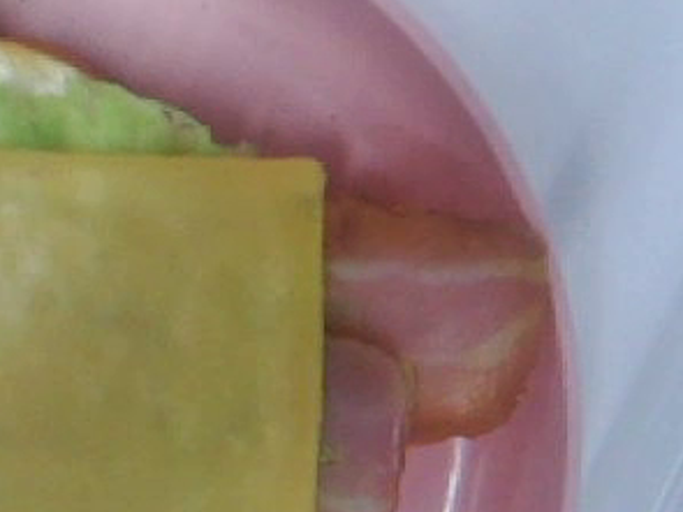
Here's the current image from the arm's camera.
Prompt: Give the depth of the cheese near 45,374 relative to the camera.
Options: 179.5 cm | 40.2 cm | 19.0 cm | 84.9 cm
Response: 19.0 cm

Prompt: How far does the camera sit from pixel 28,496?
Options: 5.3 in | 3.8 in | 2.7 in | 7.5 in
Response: 7.5 in

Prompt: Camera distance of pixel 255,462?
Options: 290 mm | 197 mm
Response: 197 mm

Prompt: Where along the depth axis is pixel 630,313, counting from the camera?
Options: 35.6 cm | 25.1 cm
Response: 25.1 cm

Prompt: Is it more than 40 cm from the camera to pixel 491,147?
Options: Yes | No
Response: No

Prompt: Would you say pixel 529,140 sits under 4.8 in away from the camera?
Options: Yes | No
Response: No

